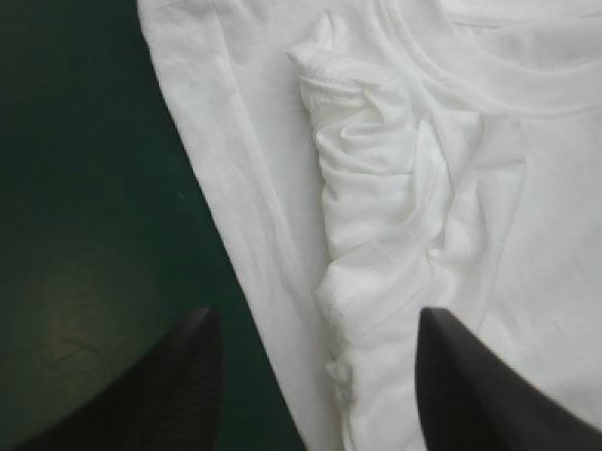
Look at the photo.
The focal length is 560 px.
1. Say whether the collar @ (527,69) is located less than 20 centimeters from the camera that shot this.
no
